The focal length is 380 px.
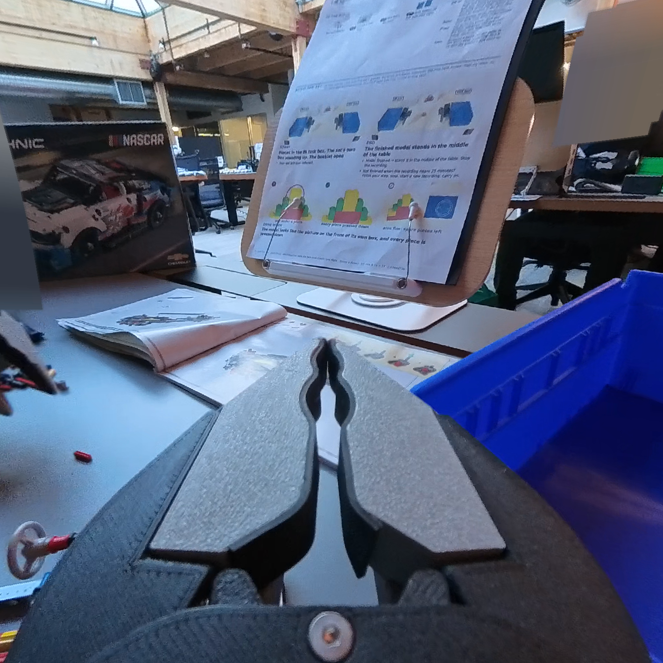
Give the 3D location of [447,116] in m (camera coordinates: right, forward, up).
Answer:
(0.123, 0.434, 0.222)

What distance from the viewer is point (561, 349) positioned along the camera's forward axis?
0.251 metres

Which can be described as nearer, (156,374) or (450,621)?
(450,621)

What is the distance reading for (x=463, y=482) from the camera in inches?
2.92

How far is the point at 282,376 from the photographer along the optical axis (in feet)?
0.360

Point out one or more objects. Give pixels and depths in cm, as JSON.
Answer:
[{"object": "printed sheet", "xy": [390, 124], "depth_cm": 46.8}]

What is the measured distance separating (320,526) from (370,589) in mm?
47

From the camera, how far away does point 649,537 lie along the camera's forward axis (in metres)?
0.197

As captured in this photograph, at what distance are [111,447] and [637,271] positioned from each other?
44.4cm

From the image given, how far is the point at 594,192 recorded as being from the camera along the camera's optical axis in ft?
4.922

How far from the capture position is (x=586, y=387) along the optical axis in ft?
0.993

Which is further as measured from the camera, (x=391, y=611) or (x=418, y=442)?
(x=418, y=442)

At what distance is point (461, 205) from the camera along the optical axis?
409 mm

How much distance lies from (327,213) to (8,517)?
42.3cm

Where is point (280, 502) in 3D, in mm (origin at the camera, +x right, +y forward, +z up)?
(-10, 69, -33)

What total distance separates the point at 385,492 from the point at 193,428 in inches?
1.88

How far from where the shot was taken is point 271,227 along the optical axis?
1.741 feet
